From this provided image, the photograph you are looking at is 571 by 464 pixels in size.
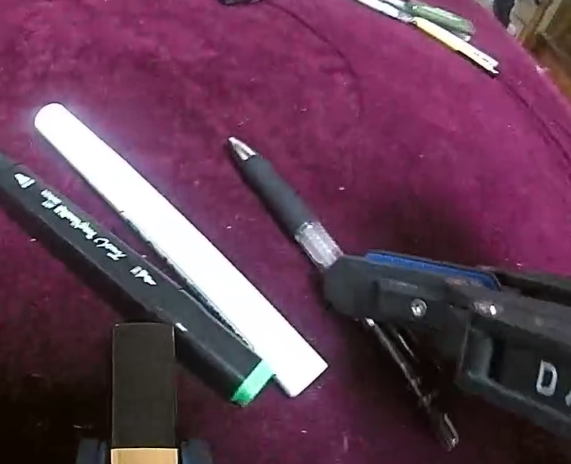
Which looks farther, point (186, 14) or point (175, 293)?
point (186, 14)

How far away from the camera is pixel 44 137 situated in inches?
6.99

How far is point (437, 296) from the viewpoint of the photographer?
128 mm

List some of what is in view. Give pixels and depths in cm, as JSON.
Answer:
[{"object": "maroon worktop", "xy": [134, 42], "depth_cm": 24.5}, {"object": "short black gold-banded block", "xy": [140, 407], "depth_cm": 10.9}]

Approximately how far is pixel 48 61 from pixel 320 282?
166 millimetres

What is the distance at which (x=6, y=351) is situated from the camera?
0.119 meters

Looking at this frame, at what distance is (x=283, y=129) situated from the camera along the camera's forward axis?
0.233m

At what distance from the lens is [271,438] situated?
0.134 metres

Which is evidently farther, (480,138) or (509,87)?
(509,87)

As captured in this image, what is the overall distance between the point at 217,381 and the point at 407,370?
68 millimetres

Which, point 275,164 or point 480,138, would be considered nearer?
point 275,164

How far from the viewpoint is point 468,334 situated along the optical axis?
99mm

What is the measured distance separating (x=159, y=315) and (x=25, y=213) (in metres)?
0.057

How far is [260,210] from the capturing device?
19.1cm

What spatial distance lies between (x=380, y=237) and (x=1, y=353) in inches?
6.04

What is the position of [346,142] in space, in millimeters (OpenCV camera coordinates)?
(32, -45, 245)

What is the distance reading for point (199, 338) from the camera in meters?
0.132

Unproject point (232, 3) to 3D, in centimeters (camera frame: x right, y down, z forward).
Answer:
(-2.7, -16.0, 31.7)
